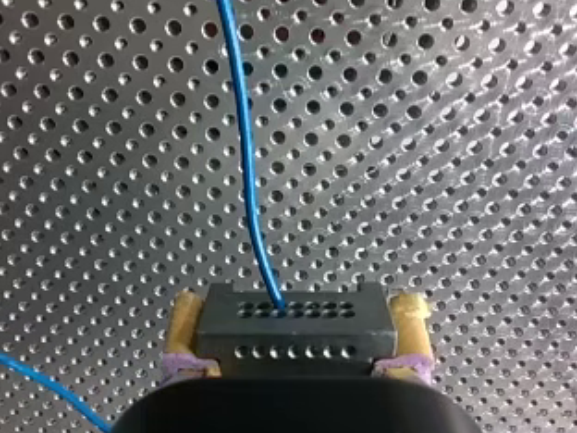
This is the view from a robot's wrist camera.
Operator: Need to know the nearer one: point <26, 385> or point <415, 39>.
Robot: point <415, 39>
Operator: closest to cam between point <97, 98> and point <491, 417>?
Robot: point <97, 98>
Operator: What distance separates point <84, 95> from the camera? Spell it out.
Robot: thirteen inches
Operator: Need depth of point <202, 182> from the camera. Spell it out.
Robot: fourteen inches
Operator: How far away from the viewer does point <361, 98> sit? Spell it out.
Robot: thirteen inches
